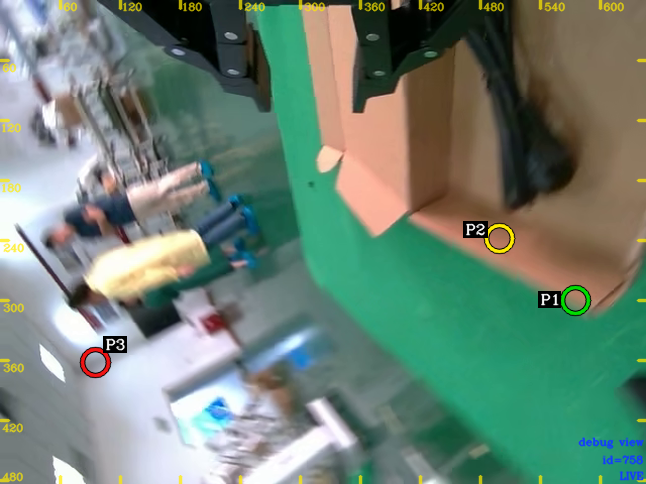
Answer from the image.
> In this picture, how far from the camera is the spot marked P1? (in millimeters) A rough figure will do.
266
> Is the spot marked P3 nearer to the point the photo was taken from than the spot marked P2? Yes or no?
No
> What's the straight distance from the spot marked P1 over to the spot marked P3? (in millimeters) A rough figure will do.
6292
